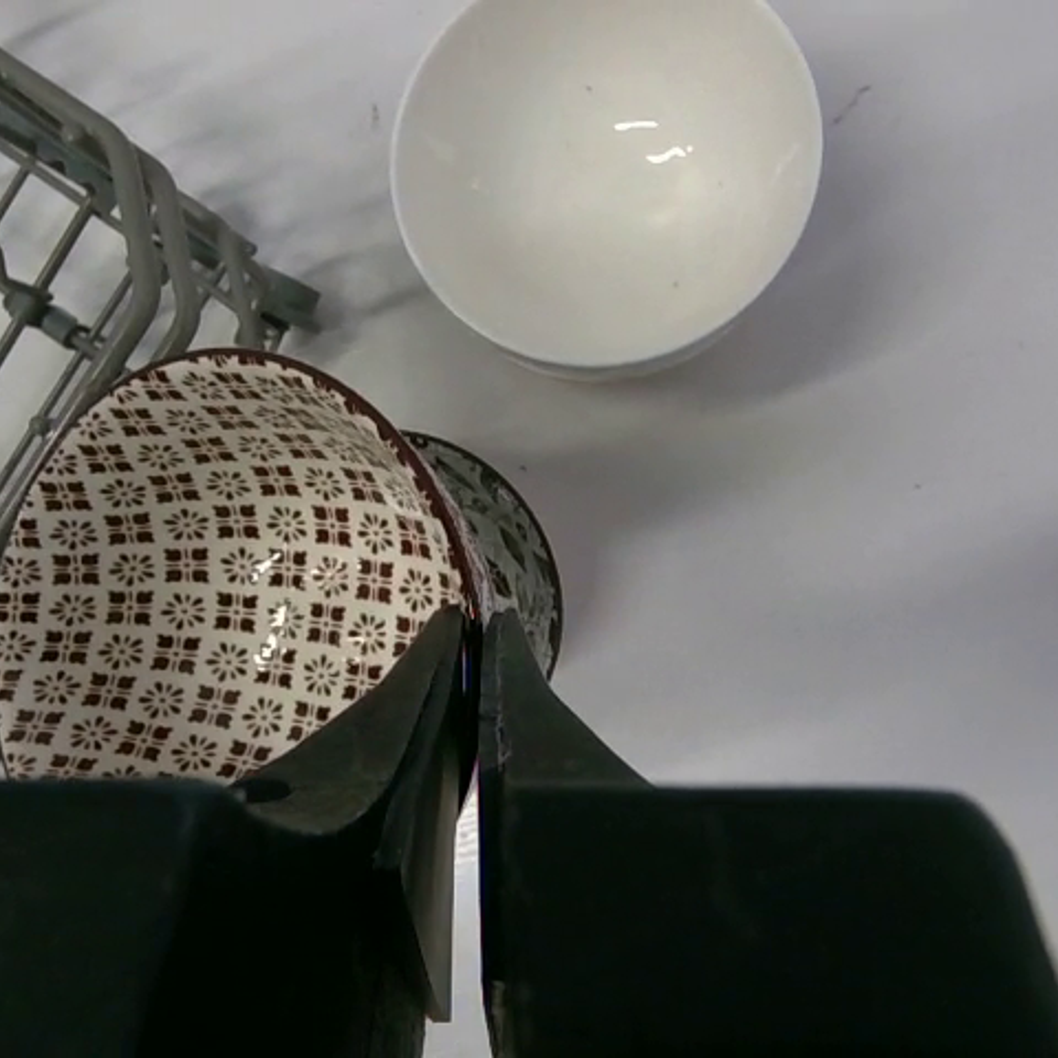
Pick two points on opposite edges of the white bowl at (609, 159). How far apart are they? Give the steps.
Actual span ≈ 11.5 cm
Edge pixels: (393, 188), (814, 188)
Span in pixels = 814 - 393 = 421 px
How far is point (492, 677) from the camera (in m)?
0.109
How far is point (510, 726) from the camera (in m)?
0.093
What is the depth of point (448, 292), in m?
0.246
